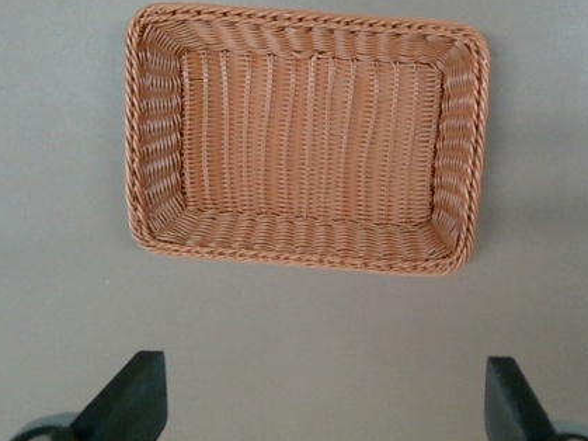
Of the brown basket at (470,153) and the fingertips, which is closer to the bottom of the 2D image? The fingertips are nearer the bottom of the 2D image than the brown basket at (470,153).
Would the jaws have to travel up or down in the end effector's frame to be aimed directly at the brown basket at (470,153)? Move the gripper up.
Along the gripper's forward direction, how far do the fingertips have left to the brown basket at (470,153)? 364 mm along the approach axis.
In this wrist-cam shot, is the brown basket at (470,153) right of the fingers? yep
